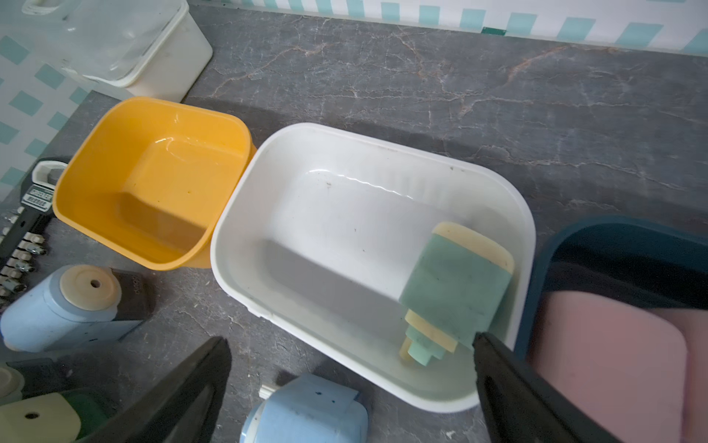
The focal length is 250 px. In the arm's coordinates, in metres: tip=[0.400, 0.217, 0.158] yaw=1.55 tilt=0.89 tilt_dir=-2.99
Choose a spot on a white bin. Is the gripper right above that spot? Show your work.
White bin: pixel (340, 200)
Going straight down, the gripper lands at: (381, 341)
Offset right in the picture ≈ -0.041 m
Offset up in the picture ≈ 0.134 m
Picture right, in the arm's axes = (cos(yaw), sin(yaw)) = (cos(1.55), sin(1.55)) = (0.021, 1.000)
Picture up, in the arm's axes = (-sin(yaw), cos(yaw)) = (-1.000, 0.021)
Move = offset right * picture right + offset up * picture up = -0.041 * (0.021, 1.000) + 0.134 * (-1.000, 0.021) = (-0.135, -0.038) m
New position = tip + move = (0.400, 0.217) + (-0.135, -0.038) = (0.265, 0.179) m
Distance to move = sqrt((-0.135)^2 + (-0.038)^2) = 0.140 m
Lined up (within 0.02 m)? 0.140 >= 0.02, so no
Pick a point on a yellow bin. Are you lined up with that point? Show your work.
Yellow bin: pixel (148, 180)
Going straight down, the gripper lands at: (381, 341)
Offset right in the picture ≈ -0.328 m
Offset up in the picture ≈ 0.189 m
Picture right, in the arm's axes = (cos(yaw), sin(yaw)) = (cos(1.55), sin(1.55)) = (0.021, 1.000)
Picture up, in the arm's axes = (-sin(yaw), cos(yaw)) = (-1.000, 0.021)
Move = offset right * picture right + offset up * picture up = -0.328 * (0.021, 1.000) + 0.189 * (-1.000, 0.021) = (-0.196, -0.324) m
New position = tip + move = (0.400, 0.217) + (-0.196, -0.324) = (0.204, -0.107) m
Distance to move = sqrt((-0.196)^2 + (-0.324)^2) = 0.379 m
Lined up (within 0.02 m)? 0.379 >= 0.02, so no
